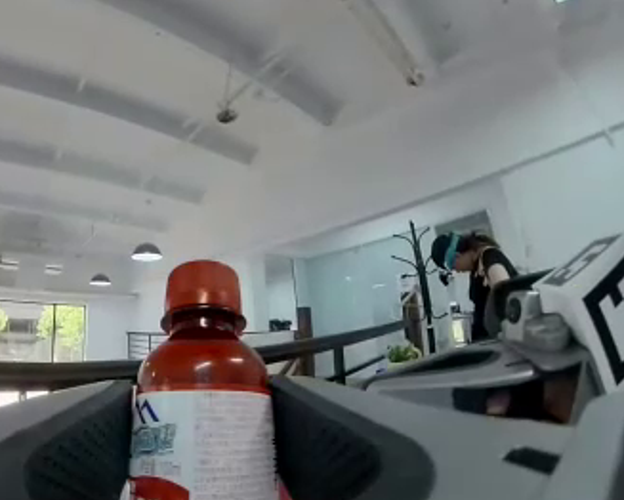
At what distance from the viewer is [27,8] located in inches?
49.55

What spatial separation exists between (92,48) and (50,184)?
2.924 metres

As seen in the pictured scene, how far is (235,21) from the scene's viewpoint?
7.678 feet

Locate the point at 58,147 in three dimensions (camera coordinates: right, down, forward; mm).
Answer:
(-3766, -1669, 3103)

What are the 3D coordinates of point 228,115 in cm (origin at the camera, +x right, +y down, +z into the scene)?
(-72.5, -129.1, 250.1)

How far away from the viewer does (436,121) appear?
11.321 ft

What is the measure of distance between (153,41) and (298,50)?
1574mm

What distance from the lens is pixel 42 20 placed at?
4.752 ft

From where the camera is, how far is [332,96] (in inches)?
147.45

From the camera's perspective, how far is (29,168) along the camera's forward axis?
9.795 ft

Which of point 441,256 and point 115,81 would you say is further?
point 115,81

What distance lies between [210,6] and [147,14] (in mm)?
600

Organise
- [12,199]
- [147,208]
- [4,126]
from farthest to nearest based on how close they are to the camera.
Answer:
[147,208], [12,199], [4,126]

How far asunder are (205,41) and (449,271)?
2854 mm

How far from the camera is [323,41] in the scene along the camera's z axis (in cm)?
283.9

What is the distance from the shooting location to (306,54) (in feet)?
9.752

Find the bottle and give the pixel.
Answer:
[201, 443]

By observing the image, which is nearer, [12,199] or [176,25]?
[176,25]
